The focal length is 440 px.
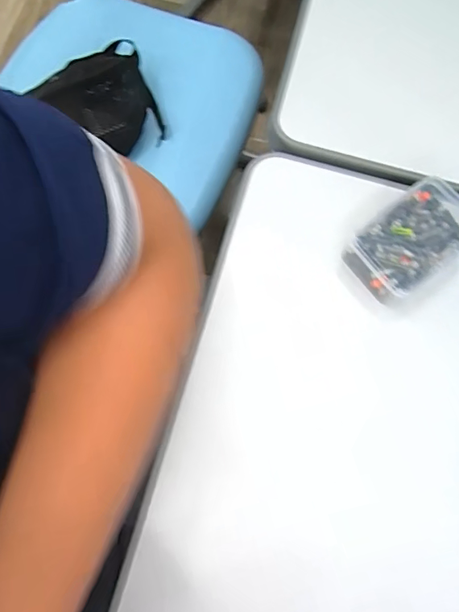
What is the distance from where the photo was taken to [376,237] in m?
0.275

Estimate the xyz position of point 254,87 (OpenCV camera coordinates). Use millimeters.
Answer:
(37, -325, 622)

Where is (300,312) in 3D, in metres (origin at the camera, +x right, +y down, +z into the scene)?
(0.047, 0.003, 0.292)

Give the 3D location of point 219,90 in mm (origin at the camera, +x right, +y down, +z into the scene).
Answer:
(-15, -323, 624)

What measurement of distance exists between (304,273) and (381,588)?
0.186 metres

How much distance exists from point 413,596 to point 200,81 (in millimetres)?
640

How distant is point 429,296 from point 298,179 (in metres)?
0.119

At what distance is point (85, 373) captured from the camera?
0.658 ft

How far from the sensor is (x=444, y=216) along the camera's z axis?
279 millimetres

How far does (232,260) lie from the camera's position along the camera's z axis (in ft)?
0.932

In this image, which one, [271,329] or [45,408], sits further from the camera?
[271,329]

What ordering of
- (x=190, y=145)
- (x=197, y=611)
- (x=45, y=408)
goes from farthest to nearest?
(x=190, y=145)
(x=197, y=611)
(x=45, y=408)

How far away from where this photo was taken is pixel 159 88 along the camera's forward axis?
61.7 cm

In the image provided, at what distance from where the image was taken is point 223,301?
28.5 centimetres

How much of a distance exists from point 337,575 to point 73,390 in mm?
186

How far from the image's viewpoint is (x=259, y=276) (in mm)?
287

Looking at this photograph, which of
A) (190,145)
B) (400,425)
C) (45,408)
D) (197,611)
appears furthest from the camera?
(190,145)

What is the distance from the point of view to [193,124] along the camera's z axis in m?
0.624

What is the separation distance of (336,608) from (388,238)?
0.704 ft

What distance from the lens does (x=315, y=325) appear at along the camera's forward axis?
29.3 centimetres

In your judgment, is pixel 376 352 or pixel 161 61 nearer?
pixel 376 352

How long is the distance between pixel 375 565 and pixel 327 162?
0.256 m
